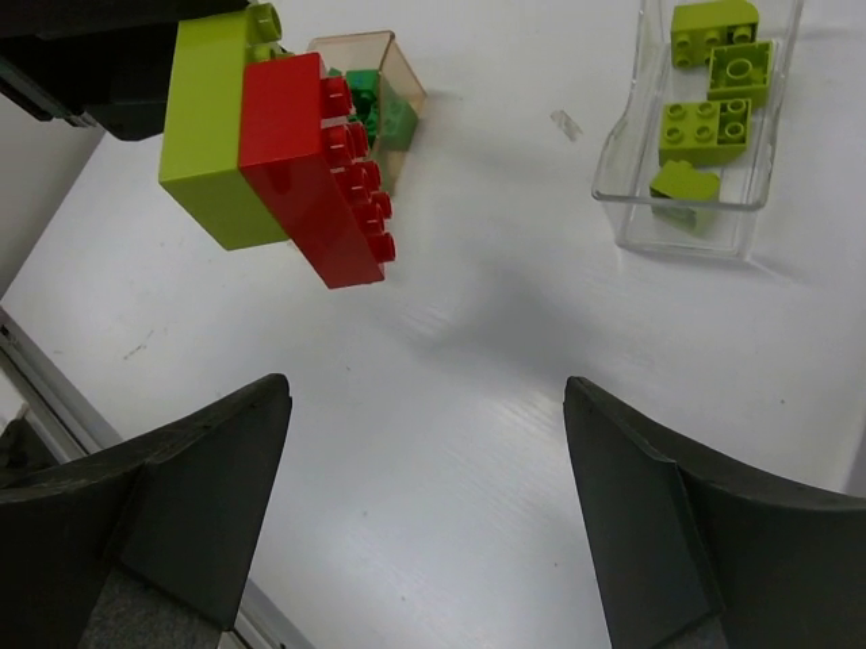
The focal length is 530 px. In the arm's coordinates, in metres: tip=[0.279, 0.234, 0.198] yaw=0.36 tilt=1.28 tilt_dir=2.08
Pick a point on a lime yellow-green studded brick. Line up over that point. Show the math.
Lime yellow-green studded brick: at (717, 23)
Going straight down, the gripper lands at: (570, 460)
Error right in the image ≈ 0.115 m
Error up in the image ≈ 0.240 m
Image right, in the arm's axes = (cos(yaw), sin(yaw)) = (cos(0.36), sin(0.36)) = (0.936, 0.352)
Image up, in the arm's axes = (-sin(yaw), cos(yaw)) = (-0.352, 0.936)
Move = error right * image right + error up * image up = 0.115 * (0.936, 0.352) + 0.240 * (-0.352, 0.936) = (0.023, 0.265) m
New position = tip + move = (0.279, 0.234) + (0.023, 0.265) = (0.302, 0.499) m
Length of the move = sqrt(0.023^2 + 0.265^2) = 0.266 m
Lined up to begin with (within 0.02 m)? 0.266 >= 0.02, so no
